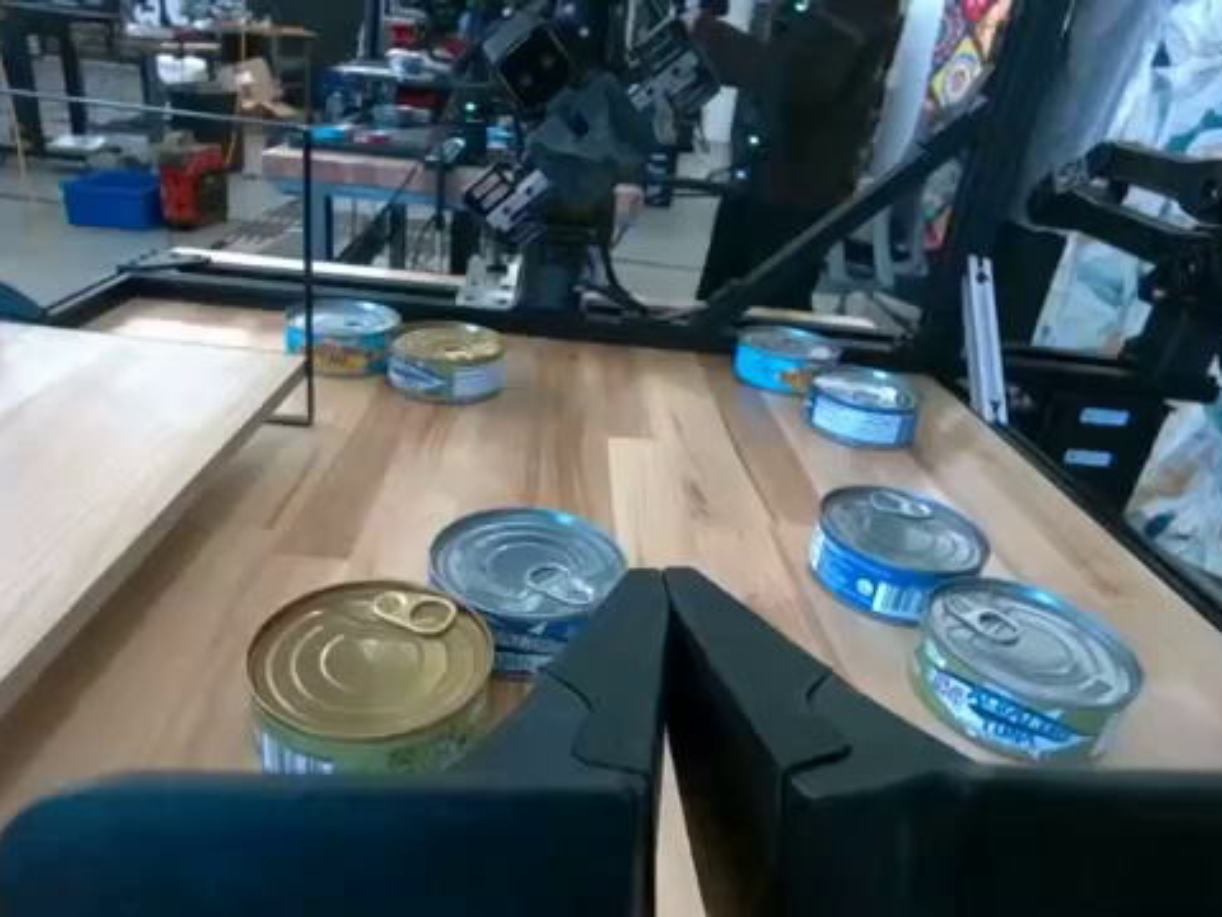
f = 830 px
1. If the picture stays fixed, which way must the frame move to put the silver lid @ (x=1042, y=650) in the centre, left or right?
(A) right (B) left
A
2. Is a small rightward camera yaw a good way to centre the silver lid?
(A) yes (B) no
A
